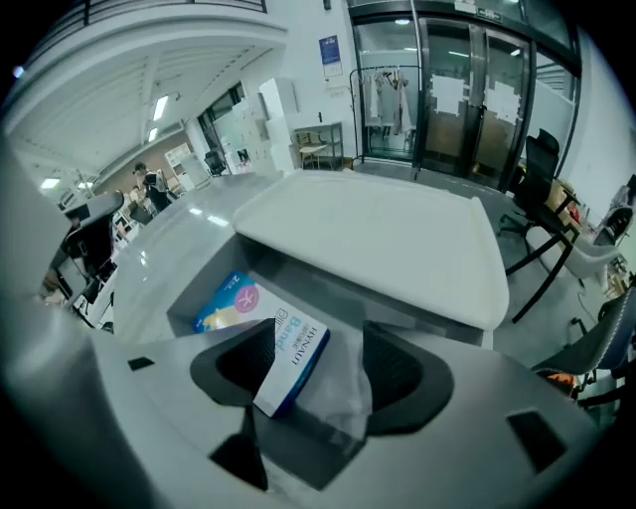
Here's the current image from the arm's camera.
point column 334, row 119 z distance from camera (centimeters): 196
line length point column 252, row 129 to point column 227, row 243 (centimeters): 332
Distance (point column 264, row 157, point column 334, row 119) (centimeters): 154
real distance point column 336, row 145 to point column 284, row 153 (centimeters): 92
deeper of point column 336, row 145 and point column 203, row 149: point column 203, row 149
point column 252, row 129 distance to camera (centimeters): 231
